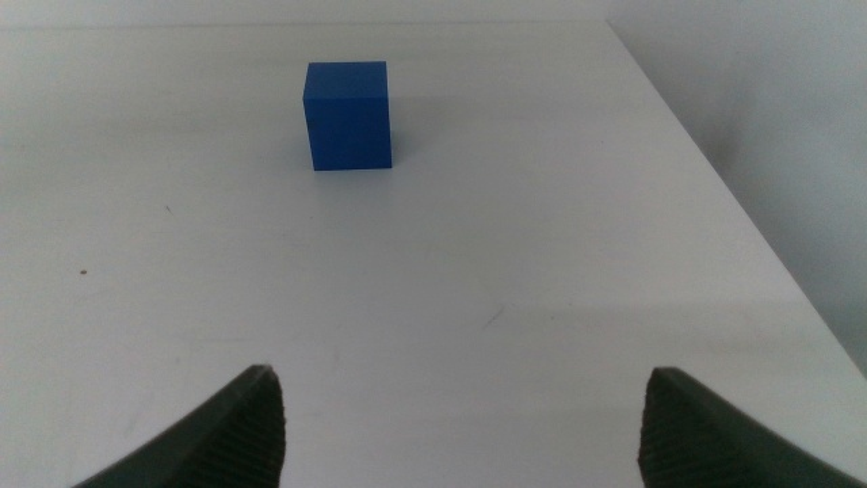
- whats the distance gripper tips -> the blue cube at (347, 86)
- 30 centimeters
